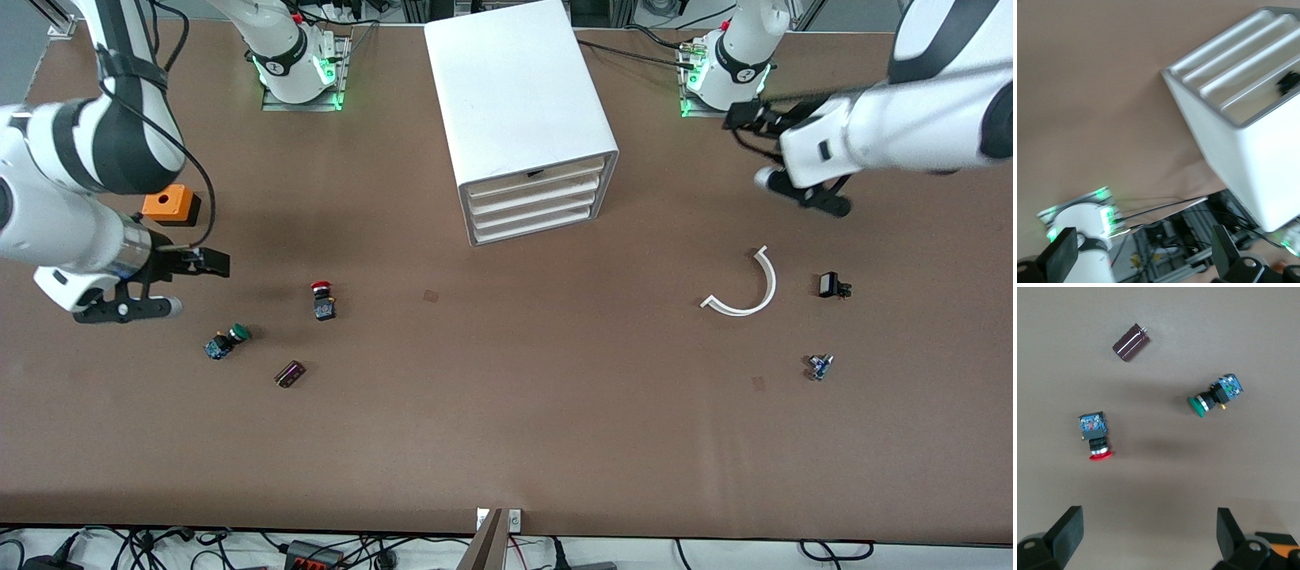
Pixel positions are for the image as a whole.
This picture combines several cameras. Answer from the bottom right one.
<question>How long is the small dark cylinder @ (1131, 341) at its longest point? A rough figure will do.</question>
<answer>Physically, the small dark cylinder @ (1131, 341) is about 6 centimetres in length.</answer>
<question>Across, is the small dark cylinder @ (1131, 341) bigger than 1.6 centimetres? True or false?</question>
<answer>true</answer>
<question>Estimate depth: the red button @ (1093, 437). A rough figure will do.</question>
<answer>The red button @ (1093, 437) lies at roughly 37 centimetres from the camera.</answer>
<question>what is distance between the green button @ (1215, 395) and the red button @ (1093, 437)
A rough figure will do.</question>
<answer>The segment joining the green button @ (1215, 395) and the red button @ (1093, 437) has a length of 21 centimetres.</answer>
